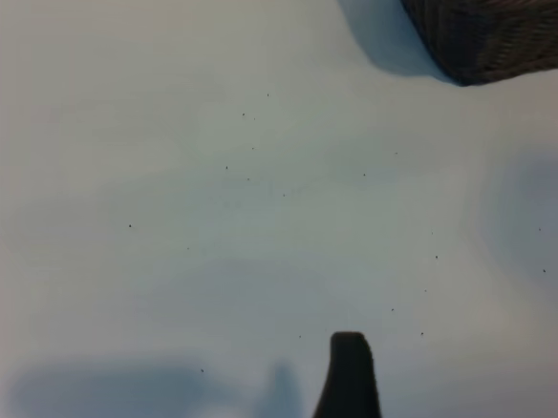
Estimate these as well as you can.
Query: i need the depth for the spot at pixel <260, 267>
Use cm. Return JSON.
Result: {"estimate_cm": 26.4}
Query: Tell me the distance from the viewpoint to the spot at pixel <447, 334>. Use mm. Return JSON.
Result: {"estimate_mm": 246}
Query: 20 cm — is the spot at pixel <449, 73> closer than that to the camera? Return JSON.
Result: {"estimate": false}
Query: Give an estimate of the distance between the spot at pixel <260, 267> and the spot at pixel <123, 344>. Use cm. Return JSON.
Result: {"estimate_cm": 7.7}
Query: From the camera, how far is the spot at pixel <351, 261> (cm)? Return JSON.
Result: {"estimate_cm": 26.5}
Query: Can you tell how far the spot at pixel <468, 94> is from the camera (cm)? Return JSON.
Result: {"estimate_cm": 31.9}
